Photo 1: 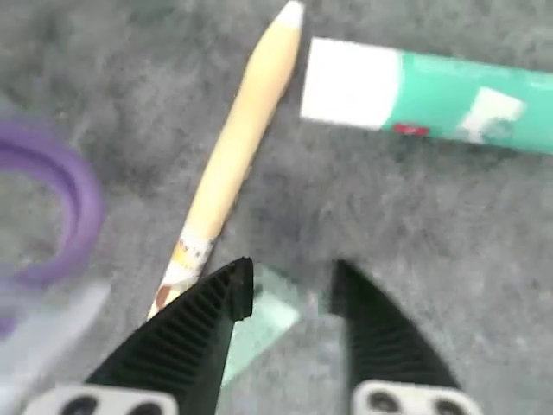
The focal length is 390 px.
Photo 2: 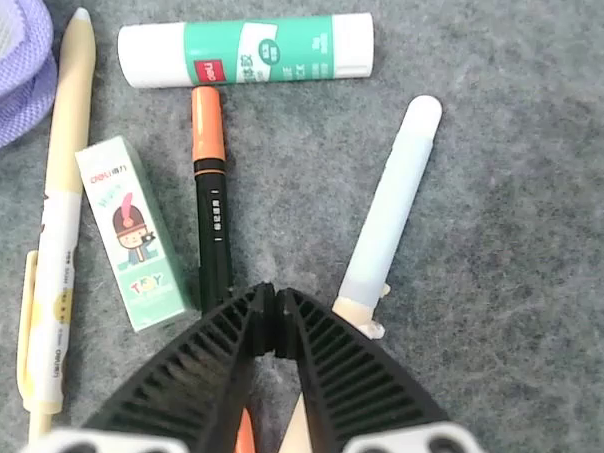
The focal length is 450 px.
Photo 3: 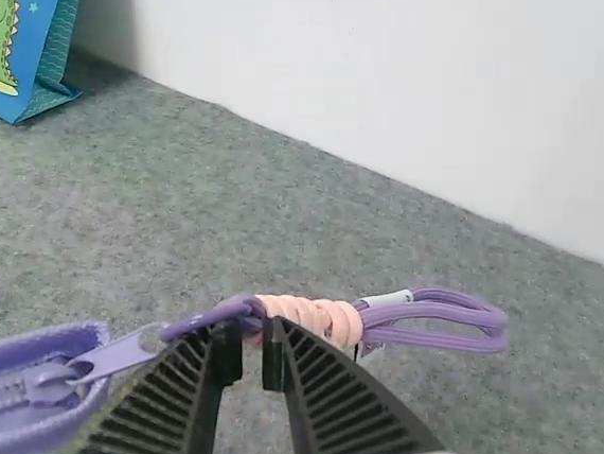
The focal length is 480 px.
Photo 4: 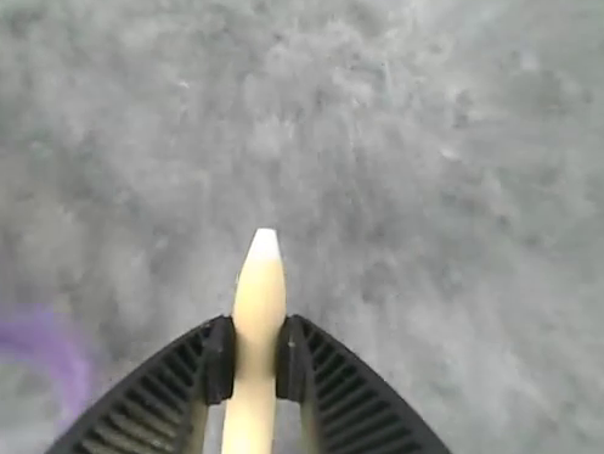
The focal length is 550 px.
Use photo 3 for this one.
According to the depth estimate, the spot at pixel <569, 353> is 14.1 inches from the camera.
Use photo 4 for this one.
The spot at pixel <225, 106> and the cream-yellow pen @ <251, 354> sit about 2.9 inches from each other.
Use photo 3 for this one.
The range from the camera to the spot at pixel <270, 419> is 11.9 inches.
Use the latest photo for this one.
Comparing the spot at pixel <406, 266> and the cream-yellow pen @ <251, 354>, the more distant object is the spot at pixel <406, 266>.
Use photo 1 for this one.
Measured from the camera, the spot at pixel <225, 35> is 4.4 inches away.
